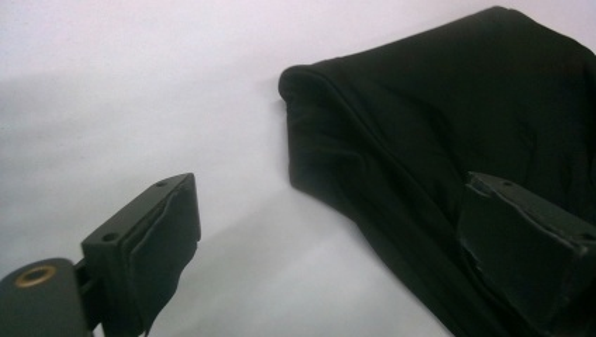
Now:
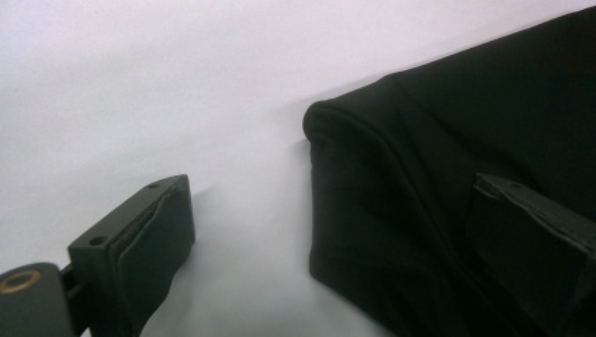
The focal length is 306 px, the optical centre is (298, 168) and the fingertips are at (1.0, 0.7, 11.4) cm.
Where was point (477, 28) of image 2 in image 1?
[405, 27]
